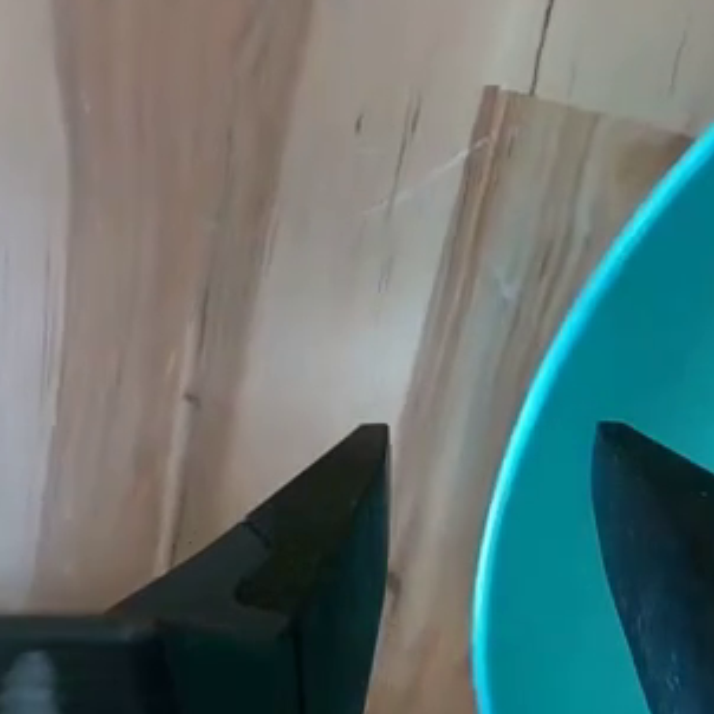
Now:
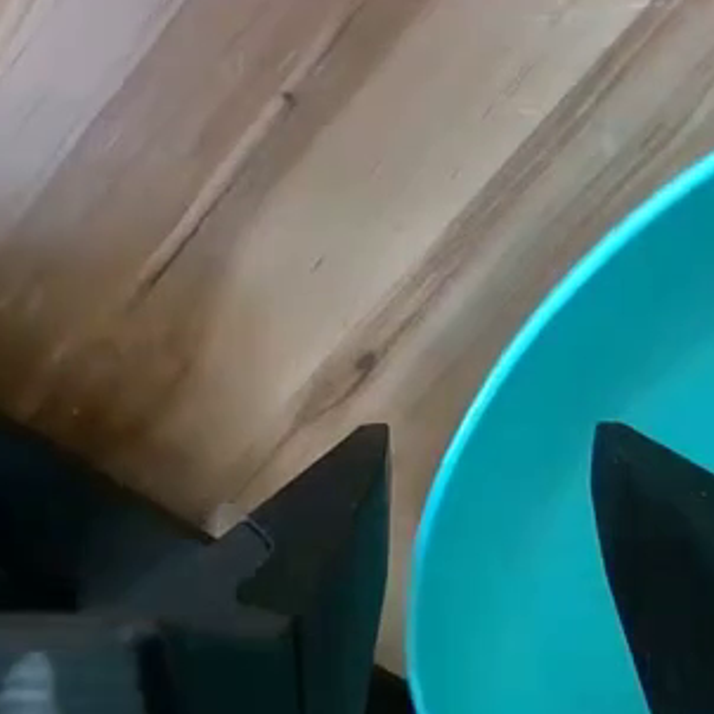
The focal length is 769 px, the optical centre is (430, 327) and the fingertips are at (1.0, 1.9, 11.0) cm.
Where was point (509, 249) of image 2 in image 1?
[466, 425]
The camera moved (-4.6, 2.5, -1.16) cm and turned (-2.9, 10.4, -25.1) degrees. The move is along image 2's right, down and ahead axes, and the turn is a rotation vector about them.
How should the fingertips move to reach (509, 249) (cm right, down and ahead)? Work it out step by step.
Same point in image 1: (466, 425)
Lens distortion: small
With the camera's turn undone = (466, 425) rotated by (2.9, -10.4, 25.1) degrees = (293, 363)
Parallax in x = 293 − 509 = -216 px
Pixels from centre = 293 − 430 = -137 px
Depth = (focal length × move right − pixels from centre × move ahead) ÷ parallax = (769 × (-4.6) − (-137) × (-1.16)) ÷ (-216) = (-3537.4 − 158.92) ÷ (-216) = -3696.32 ÷ (-216) = 17.1 cm
Right of the camera = (x − centre x) × depth ÷ focal length = (509 − 430) × 17.1 ÷ 769 = 1.8 cm
Down from the camera = (y − centre y) × depth ÷ focal length = (249 − 327) × 17.1 ÷ 769 = -1.7 cm
From the fingertips = (right, down, depth) − fingertips = (1.8, -1.7, 17.1) − (1.0, 1.9, 11.0) = (0.8, -3.6, 6.1) cm
Between the fingers? no
